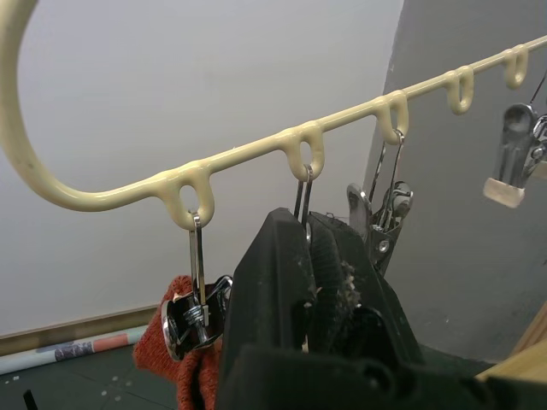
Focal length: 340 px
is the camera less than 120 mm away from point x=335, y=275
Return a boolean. True
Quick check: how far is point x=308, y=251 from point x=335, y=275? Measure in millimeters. 8
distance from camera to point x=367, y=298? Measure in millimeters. 67
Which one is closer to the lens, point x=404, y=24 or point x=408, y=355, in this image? point x=408, y=355
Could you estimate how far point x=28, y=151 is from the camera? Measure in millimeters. 87
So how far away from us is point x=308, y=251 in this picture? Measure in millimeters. 76
